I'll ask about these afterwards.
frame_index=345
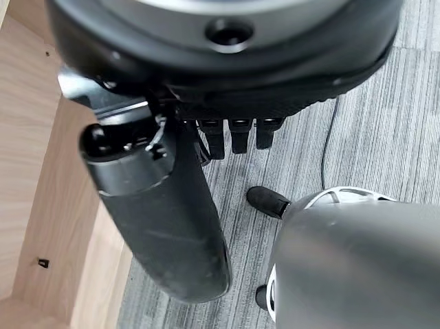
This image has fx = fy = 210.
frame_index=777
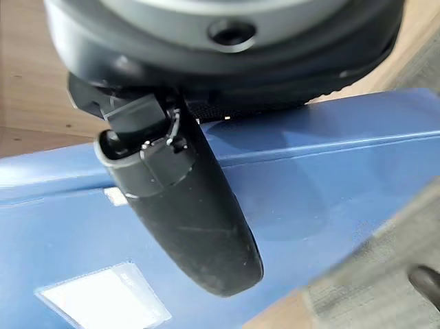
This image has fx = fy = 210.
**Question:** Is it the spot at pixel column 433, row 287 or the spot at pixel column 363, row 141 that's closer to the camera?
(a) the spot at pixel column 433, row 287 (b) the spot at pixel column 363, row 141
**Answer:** b

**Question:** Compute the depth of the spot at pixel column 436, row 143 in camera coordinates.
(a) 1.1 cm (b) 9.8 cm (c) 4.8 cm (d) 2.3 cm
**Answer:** b

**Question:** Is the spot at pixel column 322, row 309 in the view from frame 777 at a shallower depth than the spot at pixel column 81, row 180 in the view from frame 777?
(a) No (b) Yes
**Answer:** a

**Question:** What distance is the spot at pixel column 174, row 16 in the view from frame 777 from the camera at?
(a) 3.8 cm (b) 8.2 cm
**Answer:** a

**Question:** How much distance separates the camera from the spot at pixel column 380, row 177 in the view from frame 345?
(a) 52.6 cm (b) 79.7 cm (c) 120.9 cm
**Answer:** a

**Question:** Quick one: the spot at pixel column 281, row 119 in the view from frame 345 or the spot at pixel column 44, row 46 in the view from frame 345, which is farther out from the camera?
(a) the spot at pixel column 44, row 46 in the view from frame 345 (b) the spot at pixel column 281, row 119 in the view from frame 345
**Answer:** a

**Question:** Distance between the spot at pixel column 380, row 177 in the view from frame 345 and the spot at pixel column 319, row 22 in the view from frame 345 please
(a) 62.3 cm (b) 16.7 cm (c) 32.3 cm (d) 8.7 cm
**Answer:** a

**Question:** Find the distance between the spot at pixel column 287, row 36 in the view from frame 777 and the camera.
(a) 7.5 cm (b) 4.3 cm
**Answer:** b

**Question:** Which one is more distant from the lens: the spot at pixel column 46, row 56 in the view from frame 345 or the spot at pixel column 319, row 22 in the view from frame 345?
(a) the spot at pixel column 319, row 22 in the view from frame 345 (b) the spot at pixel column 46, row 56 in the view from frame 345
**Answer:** b

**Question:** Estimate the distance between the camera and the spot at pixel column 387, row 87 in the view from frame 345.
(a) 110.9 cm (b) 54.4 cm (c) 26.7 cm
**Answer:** b

